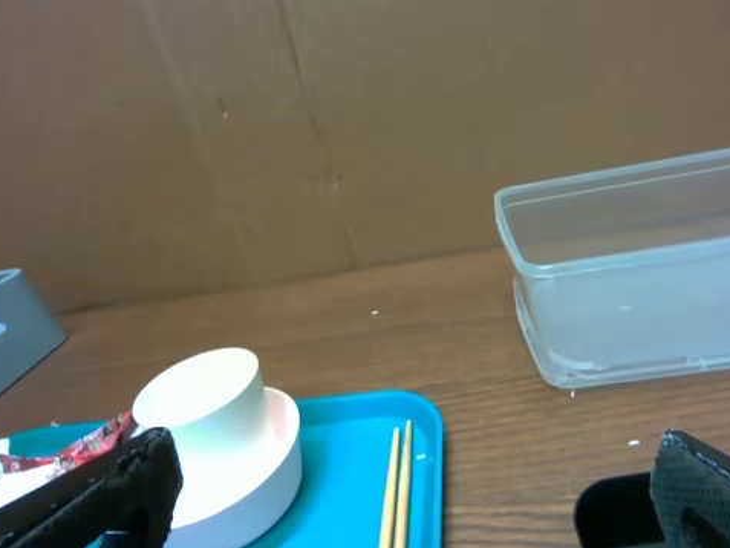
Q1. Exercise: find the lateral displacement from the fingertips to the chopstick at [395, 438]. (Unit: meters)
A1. 0.014 meters to the left

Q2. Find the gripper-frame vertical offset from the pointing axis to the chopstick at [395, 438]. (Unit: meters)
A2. 0.184 meters down

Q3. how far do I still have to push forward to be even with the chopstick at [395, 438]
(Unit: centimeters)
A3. 20.3 centimeters

